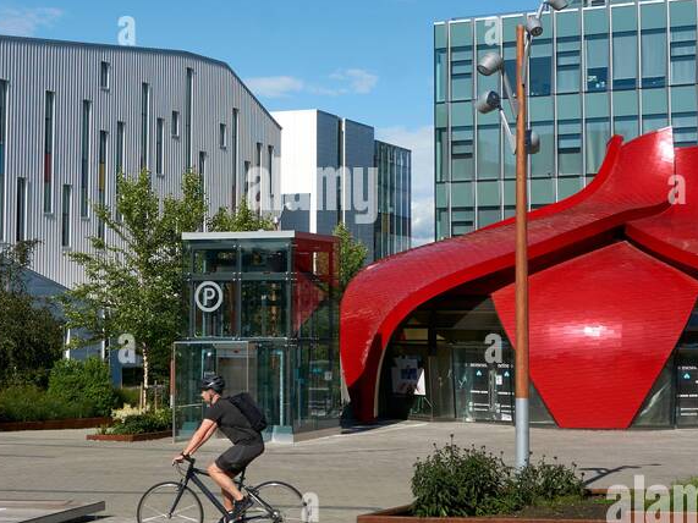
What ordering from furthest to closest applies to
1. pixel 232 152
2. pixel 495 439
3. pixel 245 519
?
pixel 232 152
pixel 495 439
pixel 245 519

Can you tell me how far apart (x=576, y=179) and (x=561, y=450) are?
3243 cm

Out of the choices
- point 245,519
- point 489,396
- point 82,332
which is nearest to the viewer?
point 245,519

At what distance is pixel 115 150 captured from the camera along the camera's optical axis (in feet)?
217

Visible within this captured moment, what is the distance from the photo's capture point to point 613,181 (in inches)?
1692

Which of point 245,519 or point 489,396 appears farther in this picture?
point 489,396

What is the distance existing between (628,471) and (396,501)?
6.76m

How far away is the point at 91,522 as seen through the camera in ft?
58.9

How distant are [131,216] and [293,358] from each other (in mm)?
11872

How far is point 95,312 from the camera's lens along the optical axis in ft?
152

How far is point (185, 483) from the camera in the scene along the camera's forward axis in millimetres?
15091

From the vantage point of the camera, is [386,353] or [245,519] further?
[386,353]

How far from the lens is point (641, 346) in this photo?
37.8 meters

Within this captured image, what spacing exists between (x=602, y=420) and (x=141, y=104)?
3691 centimetres

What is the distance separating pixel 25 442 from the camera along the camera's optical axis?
1306 inches

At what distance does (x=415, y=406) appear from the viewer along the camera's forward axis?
43.9m

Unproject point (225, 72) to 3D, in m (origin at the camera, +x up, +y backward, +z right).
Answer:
(10.73, -75.98, -7.02)

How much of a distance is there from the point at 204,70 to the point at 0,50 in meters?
15.9

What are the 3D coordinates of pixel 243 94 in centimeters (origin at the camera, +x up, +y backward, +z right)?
(981, -7863, -619)

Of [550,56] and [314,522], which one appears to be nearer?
[314,522]

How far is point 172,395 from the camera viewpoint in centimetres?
3614

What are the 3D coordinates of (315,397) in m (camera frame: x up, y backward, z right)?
(-3.83, -37.78, -0.93)

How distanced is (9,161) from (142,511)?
45183mm
